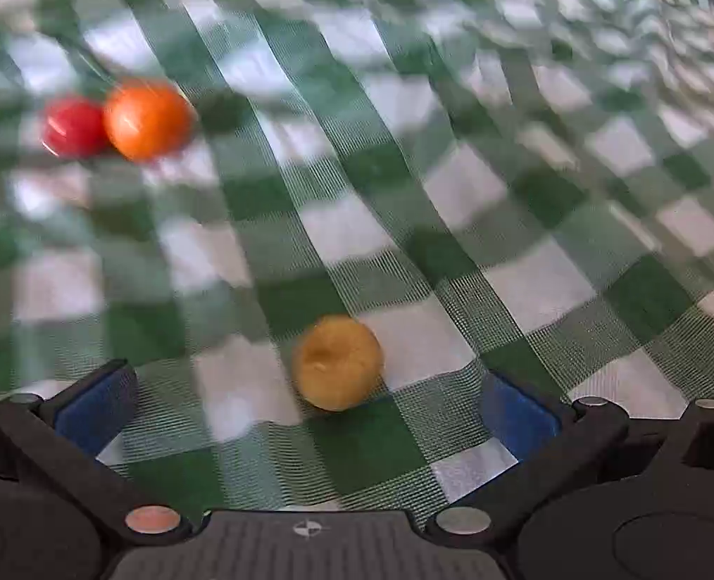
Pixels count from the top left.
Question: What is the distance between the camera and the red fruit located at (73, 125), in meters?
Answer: Approx. 0.200 metres

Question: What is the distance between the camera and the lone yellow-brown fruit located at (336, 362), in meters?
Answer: Approx. 0.141 metres

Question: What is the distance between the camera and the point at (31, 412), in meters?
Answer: Approx. 0.078 metres

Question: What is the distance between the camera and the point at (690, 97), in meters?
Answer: Approx. 0.293 metres

